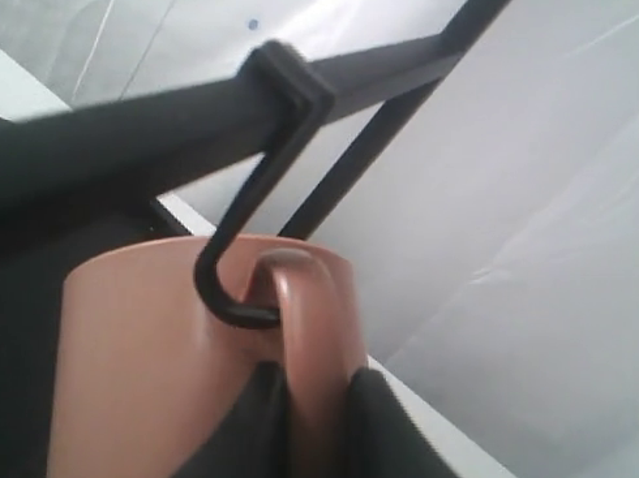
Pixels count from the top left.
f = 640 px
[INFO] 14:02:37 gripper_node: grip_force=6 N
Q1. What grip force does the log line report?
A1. The log line reports a grip force of 6 N.

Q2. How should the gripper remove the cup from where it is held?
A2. Grip the cup firmly by its handle and lift it clear of the hook before pulling it away.

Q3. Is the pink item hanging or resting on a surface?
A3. Hanging

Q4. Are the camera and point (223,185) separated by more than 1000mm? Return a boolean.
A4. false

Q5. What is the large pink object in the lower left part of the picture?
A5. A mug

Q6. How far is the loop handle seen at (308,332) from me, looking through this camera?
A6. approximately 111mm

